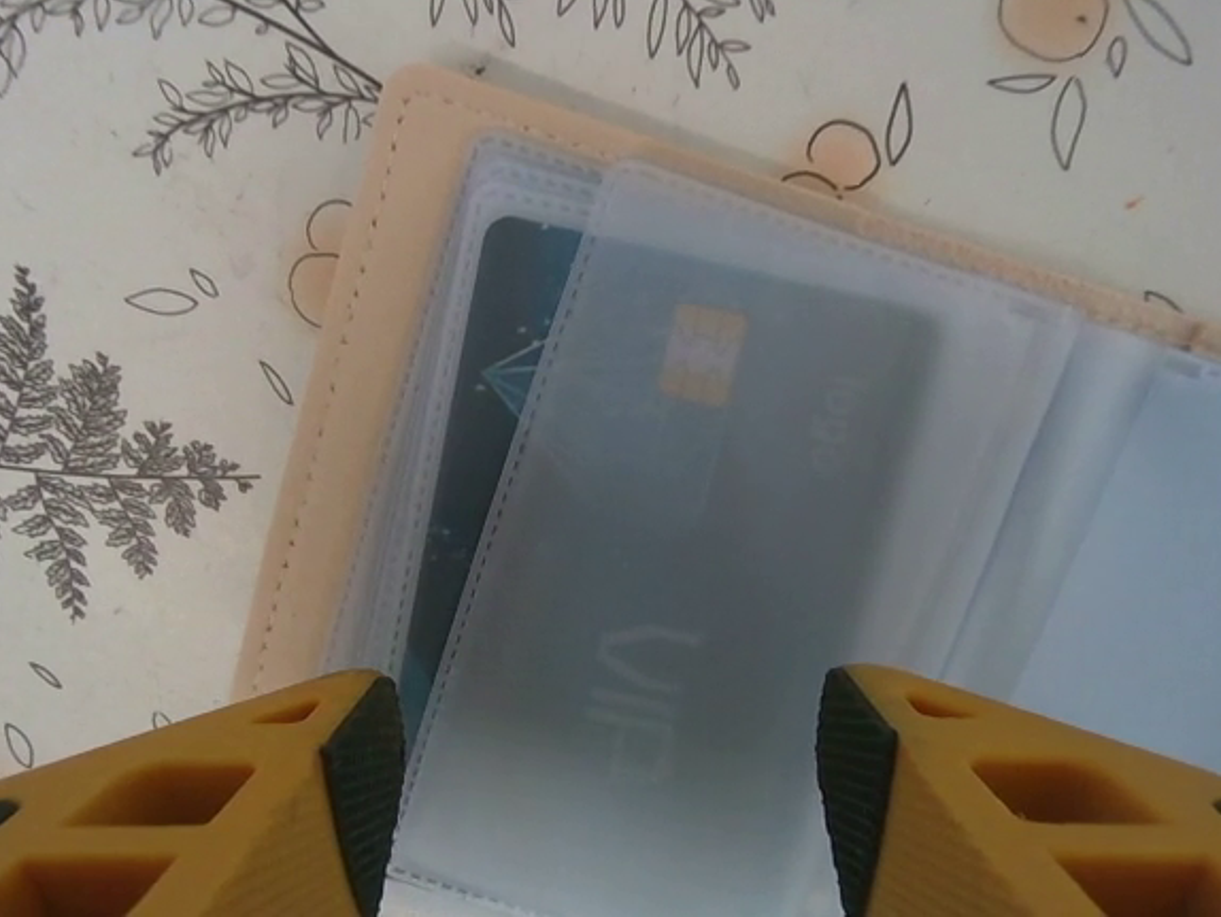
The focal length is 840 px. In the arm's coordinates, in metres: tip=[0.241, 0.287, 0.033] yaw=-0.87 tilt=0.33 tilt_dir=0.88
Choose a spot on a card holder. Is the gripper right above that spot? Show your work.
Card holder: pixel (349, 407)
Spot straight below the gripper: (618, 655)
Offset right in the image ≈ -0.034 m
Offset up in the image ≈ 0.033 m
Image right, in the arm's axes = (cos(yaw), sin(yaw)) = (cos(-0.87), sin(-0.87)) = (0.645, -0.764)
Image up, in the arm's axes = (-sin(yaw), cos(yaw)) = (0.764, 0.645)
Move = offset right × image right + offset up × image up = -0.034 × (0.645, -0.764) + 0.033 × (0.764, 0.645) = (0.003, 0.047) m
Target = tip + move = (0.241, 0.287) + (0.003, 0.047) = (0.244, 0.334) m
Length of the move = √(0.003² + 0.047²) = 0.047 m
Lined up (within 0.02 m)? 0.047 ≥ 0.02, so no
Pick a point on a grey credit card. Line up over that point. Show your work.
Grey credit card: pixel (711, 513)
Spot straight below the gripper: (618, 655)
Offset right in the image ≈ 0.011 m
Offset up in the image ≈ 0.019 m
Image right, in the arm's axes = (cos(yaw), sin(yaw)) = (cos(-0.87), sin(-0.87)) = (0.645, -0.764)
Image up, in the arm's axes = (-sin(yaw), cos(yaw)) = (0.764, 0.645)
Move = offset right × image right + offset up × image up = 0.011 × (0.645, -0.764) + 0.019 × (0.764, 0.645) = (0.022, 0.004) m
Target = tip + move = (0.241, 0.287) + (0.022, 0.004) = (0.263, 0.291) m
Length of the move = √(0.022² + 0.004²) = 0.022 m
Lined up already (within 0.02 m)? 0.022 ≥ 0.02, so no
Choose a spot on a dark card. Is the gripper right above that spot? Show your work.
Dark card: pixel (466, 428)
Spot straight below the gripper: (618, 655)
Offset right in the image ≈ -0.019 m
Offset up in the image ≈ 0.030 m
Image right, in the arm's axes = (cos(yaw), sin(yaw)) = (cos(-0.87), sin(-0.87)) = (0.645, -0.764)
Image up, in the arm's axes = (-sin(yaw), cos(yaw)) = (0.764, 0.645)
Move = offset right × image right + offset up × image up = -0.019 × (0.645, -0.764) + 0.030 × (0.764, 0.645) = (0.011, 0.034) m
Target = tip + move = (0.241, 0.287) + (0.011, 0.034) = (0.252, 0.321) m
Length of the move = √(0.011² + 0.034²) = 0.036 m
Lined up (within 0.02 m)? 0.036 ≥ 0.02, so no
